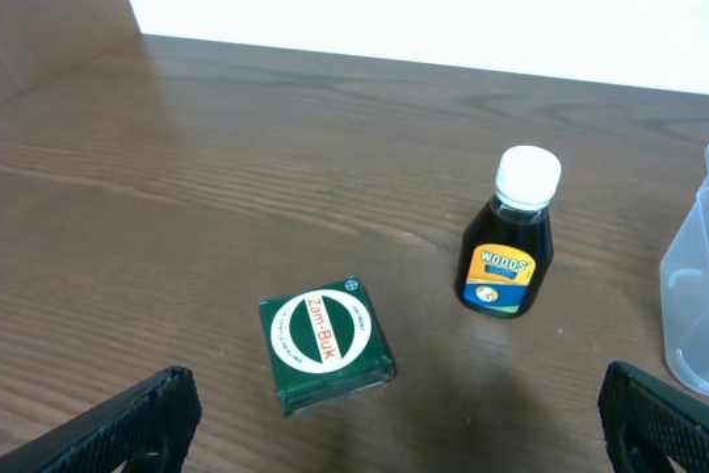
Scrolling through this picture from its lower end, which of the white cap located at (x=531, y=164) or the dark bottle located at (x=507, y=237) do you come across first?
the dark bottle
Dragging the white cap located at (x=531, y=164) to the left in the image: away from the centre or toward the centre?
toward the centre
